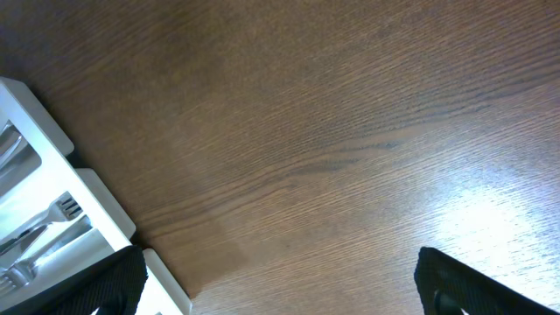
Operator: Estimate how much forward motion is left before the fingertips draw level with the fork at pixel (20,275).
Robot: Approximately 16.7 centimeters.
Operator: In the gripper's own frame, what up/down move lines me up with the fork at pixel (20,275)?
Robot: The gripper should go 19.1 centimeters down.
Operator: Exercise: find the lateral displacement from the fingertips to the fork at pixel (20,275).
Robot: Close to 30.0 centimeters left.
